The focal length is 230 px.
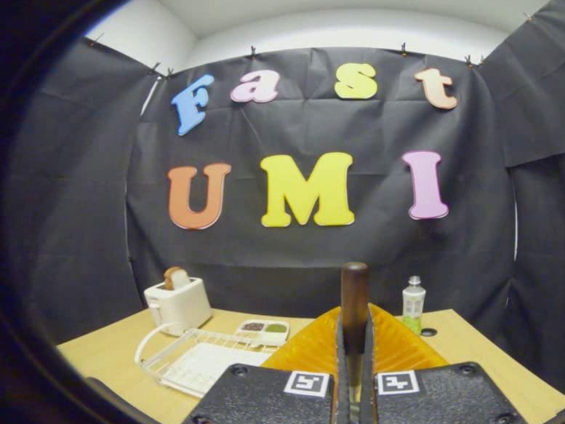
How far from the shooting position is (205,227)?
930 mm

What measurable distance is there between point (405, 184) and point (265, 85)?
79.0 centimetres

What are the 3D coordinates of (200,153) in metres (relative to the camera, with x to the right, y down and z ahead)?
(-0.376, -0.285, 0.953)

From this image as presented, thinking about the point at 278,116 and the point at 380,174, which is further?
the point at 278,116

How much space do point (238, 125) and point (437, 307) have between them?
1.19 meters

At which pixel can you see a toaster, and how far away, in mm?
(178, 303), 574 mm

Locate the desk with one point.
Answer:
[102, 352]

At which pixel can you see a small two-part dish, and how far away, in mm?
(263, 330), 629 mm

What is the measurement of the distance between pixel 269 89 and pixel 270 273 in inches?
34.80

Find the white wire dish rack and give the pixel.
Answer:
(189, 363)

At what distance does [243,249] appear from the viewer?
89.9 centimetres

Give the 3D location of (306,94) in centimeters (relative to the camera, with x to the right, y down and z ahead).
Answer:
(6.4, -57.1, 88.5)

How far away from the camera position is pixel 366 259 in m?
0.79

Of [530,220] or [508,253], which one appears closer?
[530,220]

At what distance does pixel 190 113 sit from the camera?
0.97m

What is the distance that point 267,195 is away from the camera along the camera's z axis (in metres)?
0.89

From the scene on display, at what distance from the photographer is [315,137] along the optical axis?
86.6 cm

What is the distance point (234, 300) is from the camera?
0.90 meters

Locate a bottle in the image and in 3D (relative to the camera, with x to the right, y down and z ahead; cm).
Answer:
[413,304], at (30.8, 27.0, 47.3)

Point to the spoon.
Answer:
(354, 297)

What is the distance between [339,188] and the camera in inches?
32.96

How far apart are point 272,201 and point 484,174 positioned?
0.88 meters

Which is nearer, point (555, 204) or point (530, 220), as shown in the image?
point (555, 204)
